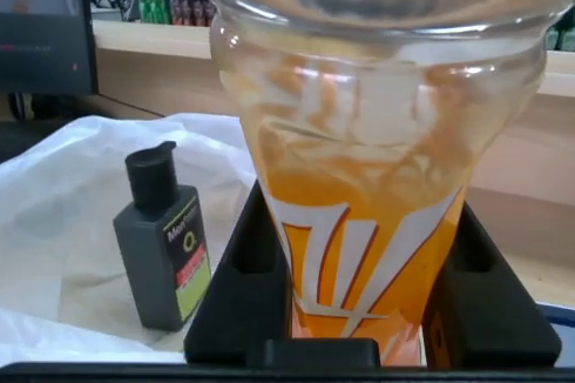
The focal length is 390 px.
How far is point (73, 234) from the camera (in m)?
0.320
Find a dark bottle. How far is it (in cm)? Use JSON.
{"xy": [157, 224], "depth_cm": 25.3}
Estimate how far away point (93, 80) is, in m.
0.513
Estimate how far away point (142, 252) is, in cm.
25.9
